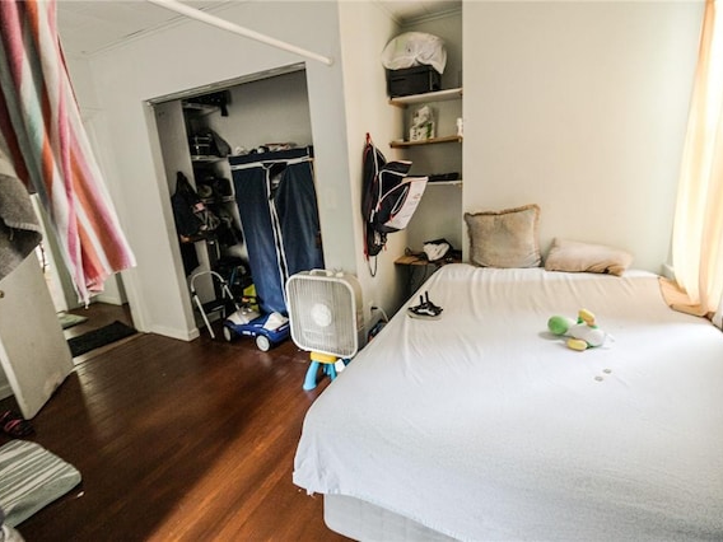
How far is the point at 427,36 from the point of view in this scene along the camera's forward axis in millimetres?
2508

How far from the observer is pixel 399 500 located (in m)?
1.00

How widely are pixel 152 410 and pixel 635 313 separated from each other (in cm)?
278

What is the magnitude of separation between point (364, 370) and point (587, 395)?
739 mm

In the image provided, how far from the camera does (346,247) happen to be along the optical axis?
2.40 m

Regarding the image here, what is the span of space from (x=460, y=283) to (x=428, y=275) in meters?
0.95

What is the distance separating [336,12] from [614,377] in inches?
88.1

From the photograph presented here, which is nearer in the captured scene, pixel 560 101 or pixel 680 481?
pixel 680 481

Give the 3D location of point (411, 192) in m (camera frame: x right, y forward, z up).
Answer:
(0.33, 2.28, 0.51)

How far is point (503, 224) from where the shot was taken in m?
2.54

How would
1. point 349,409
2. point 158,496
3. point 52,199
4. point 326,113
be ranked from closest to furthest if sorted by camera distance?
1. point 52,199
2. point 349,409
3. point 158,496
4. point 326,113

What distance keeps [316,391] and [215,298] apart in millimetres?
1883

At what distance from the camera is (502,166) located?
8.54 ft

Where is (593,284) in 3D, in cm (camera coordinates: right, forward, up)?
(140, 212, -8)

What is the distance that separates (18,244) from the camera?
74 cm

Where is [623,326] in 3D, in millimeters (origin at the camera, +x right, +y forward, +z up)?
(1183, 1596, -250)

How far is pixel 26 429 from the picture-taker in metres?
2.05

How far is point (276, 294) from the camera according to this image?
119 inches

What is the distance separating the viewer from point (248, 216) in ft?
9.68

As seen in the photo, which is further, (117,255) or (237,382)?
(237,382)

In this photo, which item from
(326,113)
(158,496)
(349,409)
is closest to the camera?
(349,409)

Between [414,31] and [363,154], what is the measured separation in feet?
4.39
